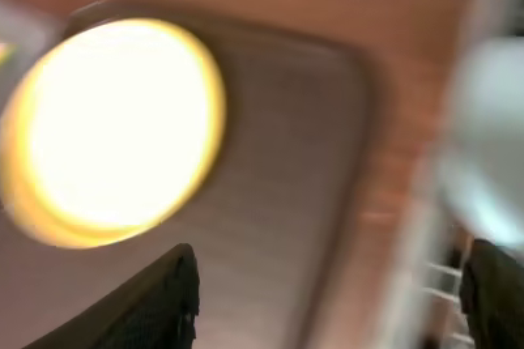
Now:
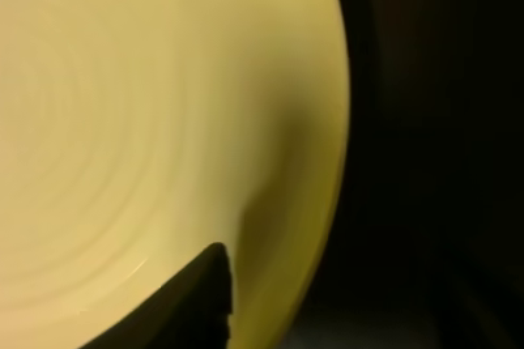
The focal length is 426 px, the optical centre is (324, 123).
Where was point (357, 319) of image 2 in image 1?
[213, 204]
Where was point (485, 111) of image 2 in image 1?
[259, 138]
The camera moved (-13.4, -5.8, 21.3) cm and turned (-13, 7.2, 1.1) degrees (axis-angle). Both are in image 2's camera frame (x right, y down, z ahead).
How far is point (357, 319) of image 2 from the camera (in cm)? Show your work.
Match in image 1: (213, 204)
Lens distortion: small
Without the rotation = (213, 204) rotated by (13, -7.2, -1.1) degrees = (157, 110)
Parallax in y = 110 - 319 = -209 px
Pixels from centre = 110 - 123 = -13 px
Depth = (focal length × move down - pixels from centre × move ahead) / parallax = (426 × (-5.8) - (-13) × 21.3) / (-209) = (-2470.8 - (-276.9)) / (-209) = -2193.9 / (-209) = 10.5 cm
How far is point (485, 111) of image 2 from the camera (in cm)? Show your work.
Match in image 1: (259, 138)
Lens distortion: small
Without the rotation = (259, 138) rotated by (13, -7.2, -1.1) degrees = (200, 41)
Parallax in x = 200 - 485 = -285 px
Pixels from centre = 200 - 324 = -124 px
Depth = (focal length × move right - pixels from centre × move ahead) / parallax = (426 × (-13.4) - (-124) × 21.3) / (-285) = (-5708.4 - (-2641.2)) / (-285) = -3067.2 / (-285) = 10.8 cm
